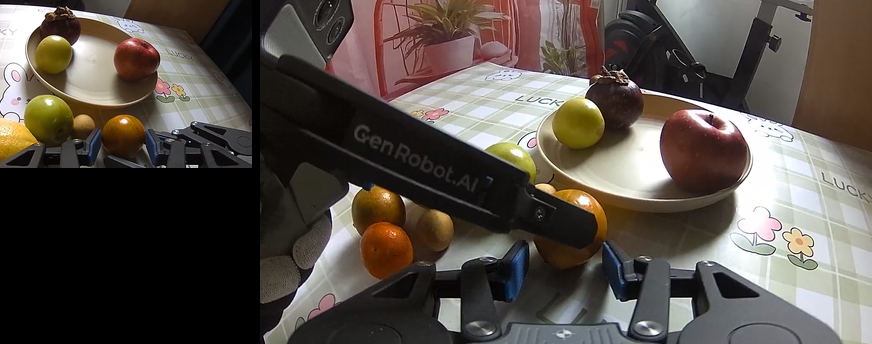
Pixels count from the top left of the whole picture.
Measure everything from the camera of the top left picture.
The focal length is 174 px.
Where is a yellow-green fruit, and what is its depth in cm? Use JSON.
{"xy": [53, 54], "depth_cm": 18.4}
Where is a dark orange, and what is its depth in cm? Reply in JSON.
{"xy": [123, 136], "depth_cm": 14.6}
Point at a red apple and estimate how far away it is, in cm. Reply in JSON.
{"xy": [136, 58], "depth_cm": 21.7}
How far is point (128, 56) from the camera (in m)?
0.218
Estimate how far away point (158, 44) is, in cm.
40.2
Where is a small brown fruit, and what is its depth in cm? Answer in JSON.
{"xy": [83, 127], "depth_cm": 15.8}
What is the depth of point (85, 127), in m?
0.158
